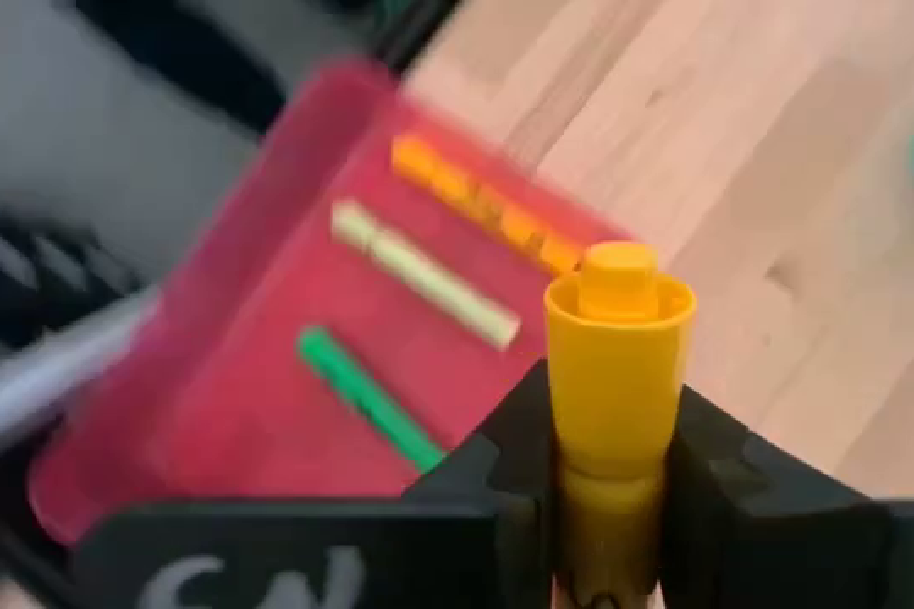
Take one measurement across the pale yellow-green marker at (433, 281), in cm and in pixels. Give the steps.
Real size ≈ 11.9 cm
Edge pixels: (334, 211), (512, 337)
Size in the image = √((512 - 334)² + (337 - 211)²) = 218 px
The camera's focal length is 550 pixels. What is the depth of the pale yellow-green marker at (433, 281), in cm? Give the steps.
Distance = focal length · real size / size in the image = 550 · 11.9 / 218 = 30.0 cm
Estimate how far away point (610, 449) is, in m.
0.07
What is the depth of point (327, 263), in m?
0.31
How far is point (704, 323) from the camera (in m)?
0.30
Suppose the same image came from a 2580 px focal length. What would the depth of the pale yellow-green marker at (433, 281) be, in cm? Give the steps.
Distance = focal length · real size / size in the image = 2580 · 11.9 / 218 = 140.8 cm
